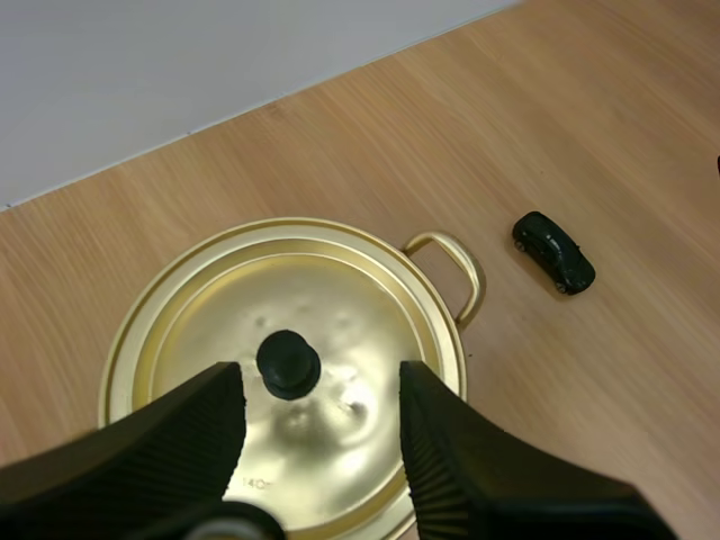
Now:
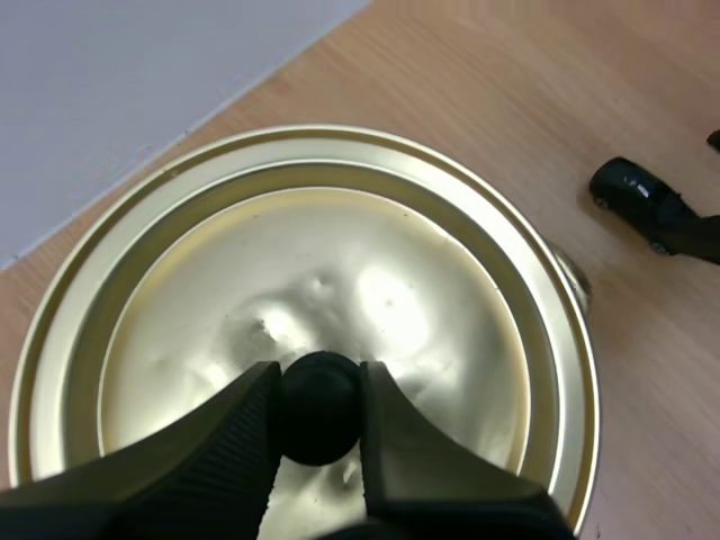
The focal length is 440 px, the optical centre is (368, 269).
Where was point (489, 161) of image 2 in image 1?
[437, 200]
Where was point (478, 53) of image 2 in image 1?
[441, 119]
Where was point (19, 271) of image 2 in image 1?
[10, 220]
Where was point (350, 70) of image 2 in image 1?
[336, 112]
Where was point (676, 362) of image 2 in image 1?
[564, 380]
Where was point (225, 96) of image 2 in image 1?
[229, 112]
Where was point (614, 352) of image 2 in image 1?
[516, 365]
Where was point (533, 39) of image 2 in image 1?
[485, 117]
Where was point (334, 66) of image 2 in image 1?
[324, 108]
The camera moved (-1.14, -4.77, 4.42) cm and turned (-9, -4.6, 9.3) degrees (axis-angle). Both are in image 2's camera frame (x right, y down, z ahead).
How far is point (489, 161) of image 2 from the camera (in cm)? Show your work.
Same point in image 1: (437, 200)
Lens distortion: small
With the camera's turn undone = (437, 200) rotated by (9, 4.6, -9.3) degrees = (459, 111)
Parallax in y = 111 - 161 = -50 px
Pixels from centre = 111 - 269 = -158 px
Depth = (focal length · move down - pixels from centre · move ahead) / parallax = (440 · (-4.77) - (-158) · 4.42) / (-50) = (-2098.8 - (-698.36)) / (-50) = -1400.44 / (-50) = 28.0 cm
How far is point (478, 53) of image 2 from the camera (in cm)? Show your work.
Same point in image 1: (441, 119)
Lens distortion: small
With the camera's turn undone = (441, 119) rotated by (9, 4.6, -9.3) degrees = (451, 20)
Parallax in y = 20 - 53 = -33 px
Pixels from centre = 20 - 269 = -249 px
Depth = (focal length · move down - pixels from centre · move ahead) / parallax = (440 · (-4.77) - (-249) · 4.42) / (-33) = (-2098.8 - (-1100.58)) / (-33) = -998.22 / (-33) = 30.2 cm
